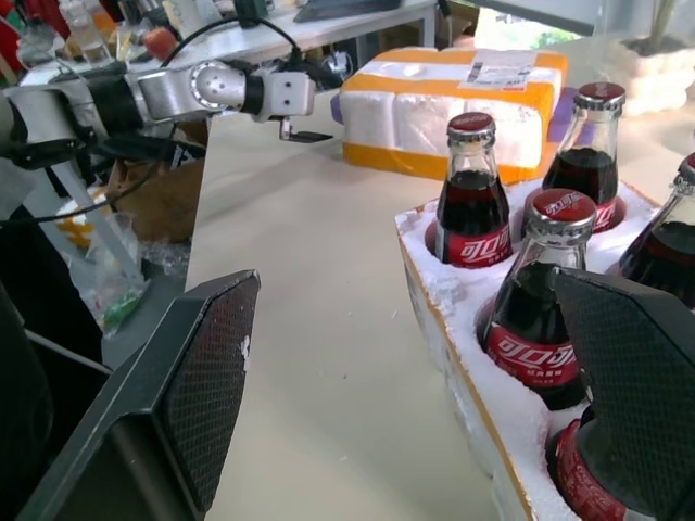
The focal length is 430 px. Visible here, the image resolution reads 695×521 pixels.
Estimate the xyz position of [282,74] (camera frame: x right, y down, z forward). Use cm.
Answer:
(-7.1, -21.9, 50.6)

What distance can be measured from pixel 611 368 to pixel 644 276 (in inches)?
7.00

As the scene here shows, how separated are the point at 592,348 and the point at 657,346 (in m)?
0.02

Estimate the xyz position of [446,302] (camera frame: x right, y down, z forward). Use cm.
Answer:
(6.1, 2.5, 25.2)

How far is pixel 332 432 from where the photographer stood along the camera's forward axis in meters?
0.30

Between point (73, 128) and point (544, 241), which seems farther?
point (73, 128)

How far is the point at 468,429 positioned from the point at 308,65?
19.19 inches

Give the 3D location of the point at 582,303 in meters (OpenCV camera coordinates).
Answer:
(0.050, 0.009, 0.089)

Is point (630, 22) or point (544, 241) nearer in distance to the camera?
point (544, 241)

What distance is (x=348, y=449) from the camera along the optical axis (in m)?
0.29

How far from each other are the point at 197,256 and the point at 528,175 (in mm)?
378

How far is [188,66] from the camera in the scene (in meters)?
0.46

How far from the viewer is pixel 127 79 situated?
44.1cm

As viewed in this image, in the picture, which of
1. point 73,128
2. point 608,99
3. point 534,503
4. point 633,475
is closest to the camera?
point 633,475

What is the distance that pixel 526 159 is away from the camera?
45.5 centimetres

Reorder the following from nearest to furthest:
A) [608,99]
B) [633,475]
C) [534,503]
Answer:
[633,475] → [534,503] → [608,99]

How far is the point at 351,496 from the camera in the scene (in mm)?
268

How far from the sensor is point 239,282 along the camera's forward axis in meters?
0.09

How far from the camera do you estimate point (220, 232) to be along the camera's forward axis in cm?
50.8

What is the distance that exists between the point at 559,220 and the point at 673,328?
121 mm

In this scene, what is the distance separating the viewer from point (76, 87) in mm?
421

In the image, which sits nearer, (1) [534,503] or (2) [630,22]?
(1) [534,503]
